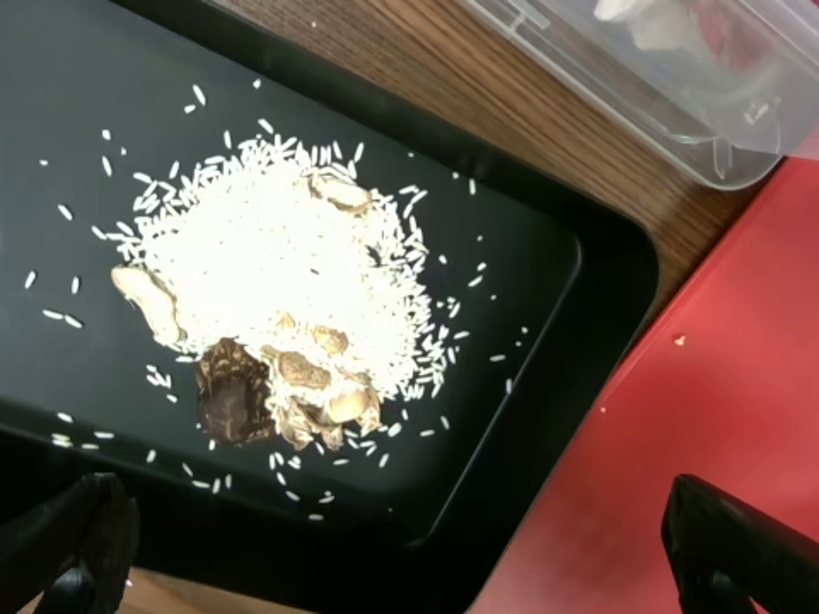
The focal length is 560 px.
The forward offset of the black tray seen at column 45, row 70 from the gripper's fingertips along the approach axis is 13cm.
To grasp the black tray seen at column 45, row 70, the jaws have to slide left.
